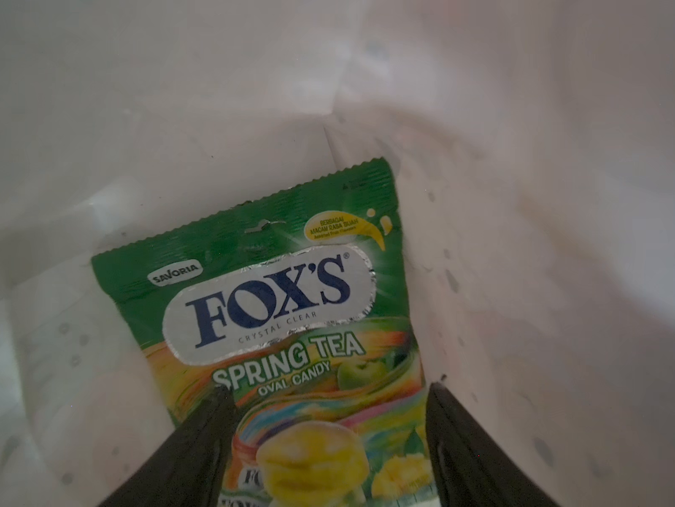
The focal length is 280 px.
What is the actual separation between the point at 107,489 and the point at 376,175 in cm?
16.1

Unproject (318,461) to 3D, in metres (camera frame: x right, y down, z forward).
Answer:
(-0.009, 0.090, 0.135)

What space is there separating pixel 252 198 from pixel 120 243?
0.07 metres

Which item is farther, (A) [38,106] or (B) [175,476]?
(A) [38,106]

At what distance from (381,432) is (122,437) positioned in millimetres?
113

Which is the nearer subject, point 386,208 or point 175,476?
point 175,476

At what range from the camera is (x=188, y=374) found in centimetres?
13.1

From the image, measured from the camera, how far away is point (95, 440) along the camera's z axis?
4.52 inches

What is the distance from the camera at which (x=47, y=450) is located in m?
0.10

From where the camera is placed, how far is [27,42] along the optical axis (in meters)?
0.11

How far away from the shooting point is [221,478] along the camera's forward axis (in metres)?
0.09

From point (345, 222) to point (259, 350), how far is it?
68 mm

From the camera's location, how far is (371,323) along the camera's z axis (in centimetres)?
12.9

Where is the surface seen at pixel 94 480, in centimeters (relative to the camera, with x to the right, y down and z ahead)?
(-9.7, 8.4, 11.3)

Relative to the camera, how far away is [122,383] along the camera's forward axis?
0.411ft

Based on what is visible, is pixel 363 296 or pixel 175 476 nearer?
pixel 175 476

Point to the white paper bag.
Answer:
(92,131)

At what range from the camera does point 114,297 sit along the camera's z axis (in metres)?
0.13
